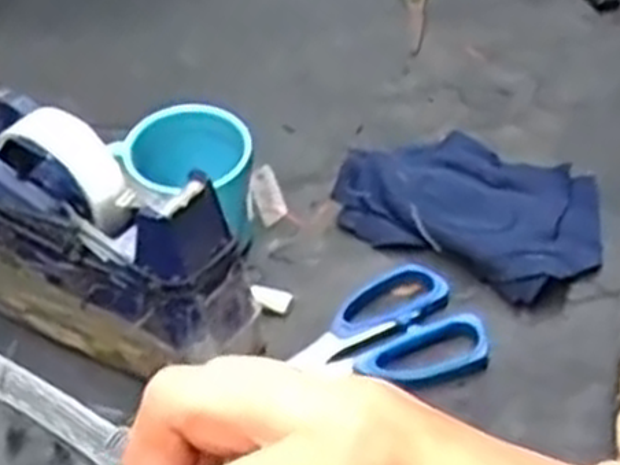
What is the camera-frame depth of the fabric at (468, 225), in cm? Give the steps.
Edge pixels: (346, 157), (601, 264)
Physical size across the view ~ 18.2 cm
Size in pixels = sqrt((601 - 346)**2 + (264 - 157)**2) = 277 px
Focal length ~ 1040 px
Distance = focal length * physical size / size in pixels = 1040 * 18.2 / 277 = 68.3 cm
